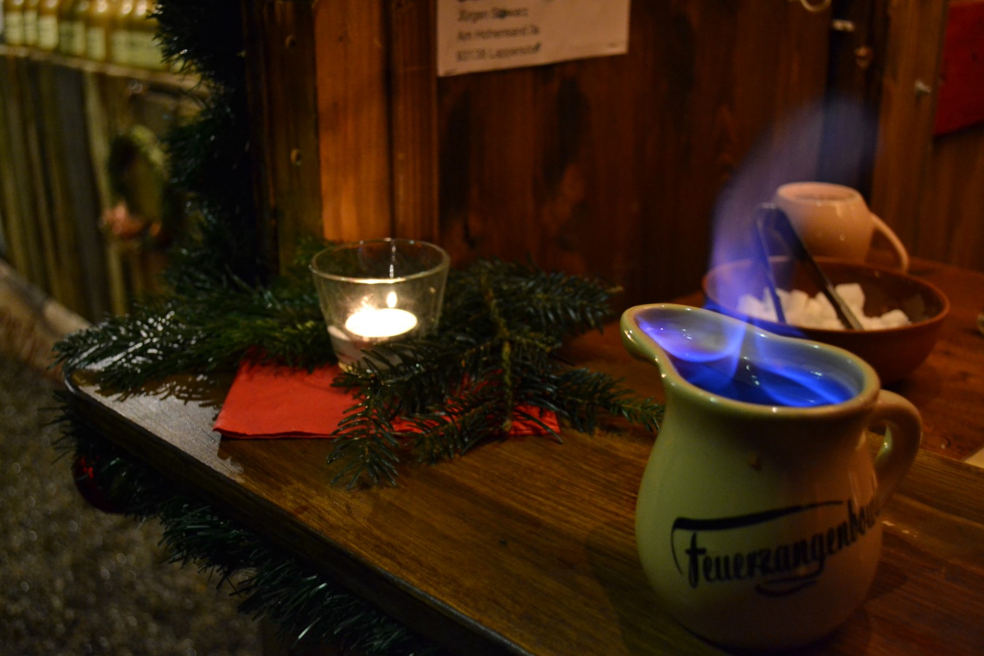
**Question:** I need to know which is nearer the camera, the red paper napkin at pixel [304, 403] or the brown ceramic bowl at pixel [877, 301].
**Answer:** The red paper napkin

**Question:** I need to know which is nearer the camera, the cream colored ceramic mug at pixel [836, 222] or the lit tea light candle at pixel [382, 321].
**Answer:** The lit tea light candle

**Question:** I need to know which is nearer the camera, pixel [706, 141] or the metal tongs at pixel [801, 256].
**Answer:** The metal tongs at pixel [801, 256]

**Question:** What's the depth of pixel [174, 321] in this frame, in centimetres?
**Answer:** 74.4 cm

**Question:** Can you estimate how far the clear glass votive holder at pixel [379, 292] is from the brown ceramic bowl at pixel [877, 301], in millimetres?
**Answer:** 309 mm

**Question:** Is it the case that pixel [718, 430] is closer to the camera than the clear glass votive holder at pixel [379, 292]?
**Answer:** Yes

